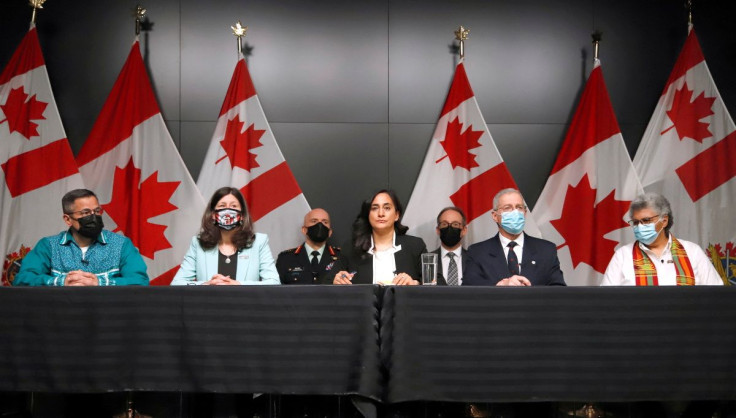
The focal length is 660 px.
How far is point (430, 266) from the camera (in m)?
2.311
